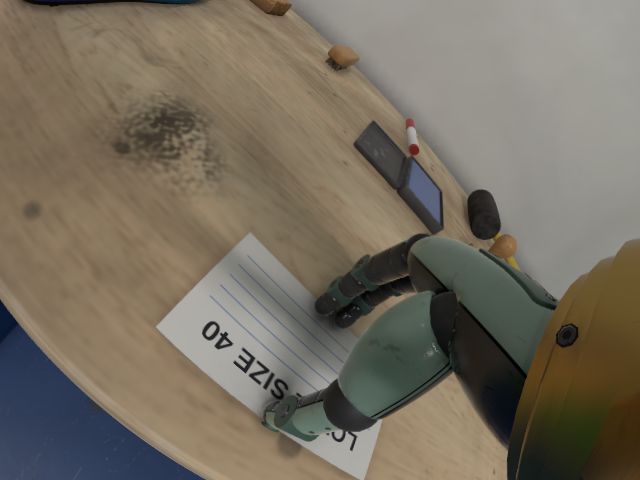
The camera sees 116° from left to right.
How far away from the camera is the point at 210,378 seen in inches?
4.56

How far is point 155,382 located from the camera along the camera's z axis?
100 millimetres

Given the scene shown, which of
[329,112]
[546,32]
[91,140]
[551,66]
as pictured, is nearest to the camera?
[91,140]

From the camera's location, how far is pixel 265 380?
129mm

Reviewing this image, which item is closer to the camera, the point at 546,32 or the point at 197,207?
the point at 197,207

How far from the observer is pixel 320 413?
8.8 centimetres

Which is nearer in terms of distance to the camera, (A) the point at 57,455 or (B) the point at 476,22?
(A) the point at 57,455

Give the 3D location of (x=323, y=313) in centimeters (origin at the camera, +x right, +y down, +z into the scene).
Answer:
(0.2, 4.0, 16.9)

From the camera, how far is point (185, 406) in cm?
10.2

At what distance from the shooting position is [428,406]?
198mm

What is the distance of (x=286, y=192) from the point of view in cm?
21.2

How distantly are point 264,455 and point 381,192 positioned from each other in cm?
26.5

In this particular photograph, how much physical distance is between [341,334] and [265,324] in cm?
5.1

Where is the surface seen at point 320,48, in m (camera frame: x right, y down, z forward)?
(0.001, -0.335, 0.482)

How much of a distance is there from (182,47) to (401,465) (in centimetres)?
35.0

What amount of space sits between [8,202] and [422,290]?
163mm

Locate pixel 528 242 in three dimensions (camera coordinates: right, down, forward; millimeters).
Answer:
(515, 6, 662)

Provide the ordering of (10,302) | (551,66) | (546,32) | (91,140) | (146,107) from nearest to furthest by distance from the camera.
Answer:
1. (10,302)
2. (91,140)
3. (146,107)
4. (546,32)
5. (551,66)

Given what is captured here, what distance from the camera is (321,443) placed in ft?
0.421

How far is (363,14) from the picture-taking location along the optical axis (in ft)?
1.689

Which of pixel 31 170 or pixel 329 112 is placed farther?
pixel 329 112

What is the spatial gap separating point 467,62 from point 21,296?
691mm

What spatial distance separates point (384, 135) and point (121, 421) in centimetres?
42.5
